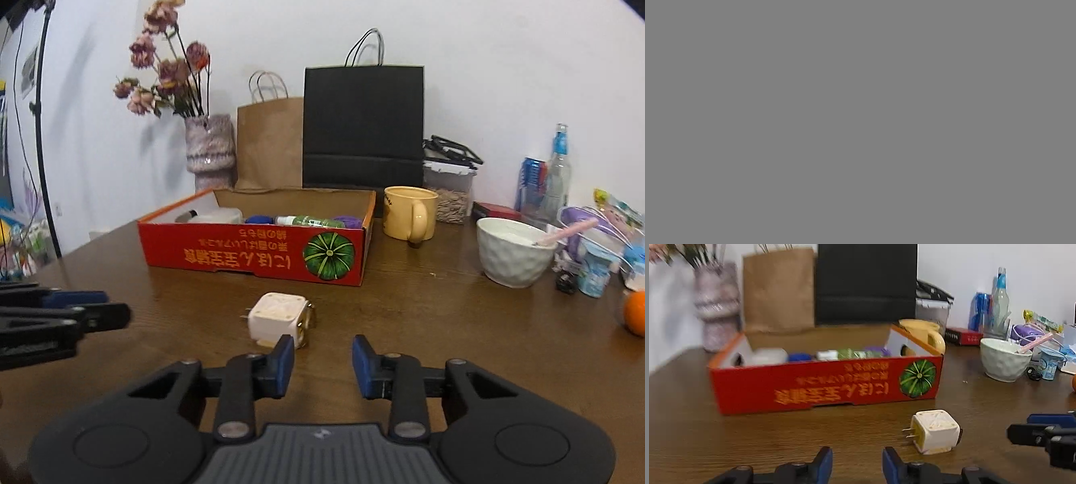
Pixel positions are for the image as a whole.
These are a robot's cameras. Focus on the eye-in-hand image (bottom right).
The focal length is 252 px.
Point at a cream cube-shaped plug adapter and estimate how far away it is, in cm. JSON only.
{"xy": [934, 432], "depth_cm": 24.8}
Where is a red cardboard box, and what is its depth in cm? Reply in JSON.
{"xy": [826, 388], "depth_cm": 33.1}
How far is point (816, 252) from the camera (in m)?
0.597
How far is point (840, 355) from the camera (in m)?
0.486
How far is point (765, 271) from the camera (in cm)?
58.9
